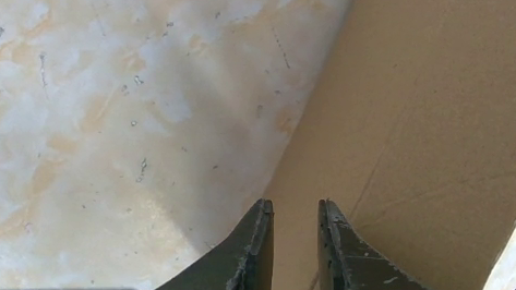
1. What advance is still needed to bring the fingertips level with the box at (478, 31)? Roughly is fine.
approx. 4 cm
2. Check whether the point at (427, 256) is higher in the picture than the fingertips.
no
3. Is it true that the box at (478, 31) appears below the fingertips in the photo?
no
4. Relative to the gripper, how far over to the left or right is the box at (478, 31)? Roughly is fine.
right: 6 cm
